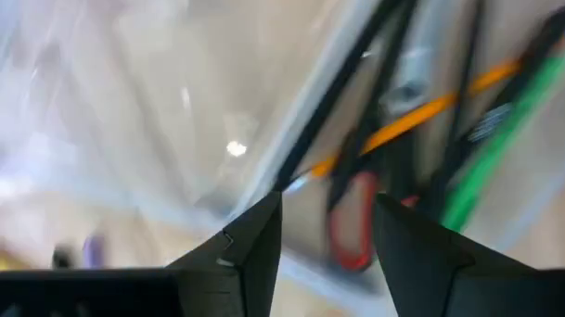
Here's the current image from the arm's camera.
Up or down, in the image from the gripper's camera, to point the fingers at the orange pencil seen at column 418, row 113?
Up

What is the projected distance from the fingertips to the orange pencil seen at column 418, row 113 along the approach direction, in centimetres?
Around 7.2 cm

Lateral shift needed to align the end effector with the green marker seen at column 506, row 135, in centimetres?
Right 11.1 cm

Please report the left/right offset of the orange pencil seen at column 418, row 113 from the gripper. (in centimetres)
Right 5.8 cm

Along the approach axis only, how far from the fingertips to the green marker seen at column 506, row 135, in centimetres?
Around 7.1 cm

